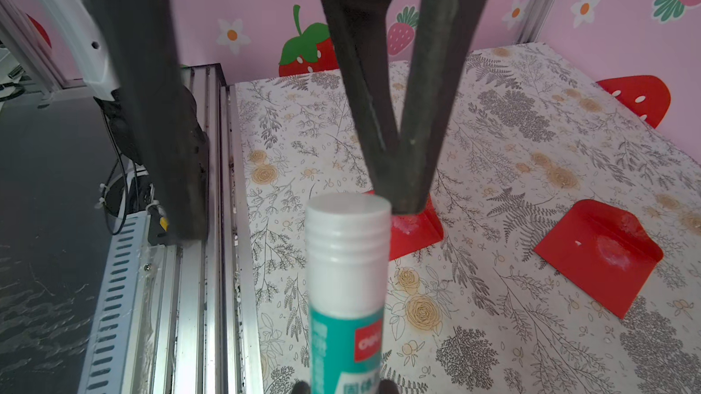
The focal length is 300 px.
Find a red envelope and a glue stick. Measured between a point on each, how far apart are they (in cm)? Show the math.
Red envelope: pixel (599, 247), depth ≈ 37.3 cm
Glue stick: pixel (346, 320), depth ≈ 6.7 cm
Offset across the image ≈ 31.8 cm
Depth offset = 37.3 - 6.7 = 30.6 cm
Distance = √(offset across the image² + depth offset²) = √(31.8² + 30.6²) = 44.1 cm
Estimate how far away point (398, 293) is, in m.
0.33
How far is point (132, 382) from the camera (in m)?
0.28
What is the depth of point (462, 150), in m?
0.48
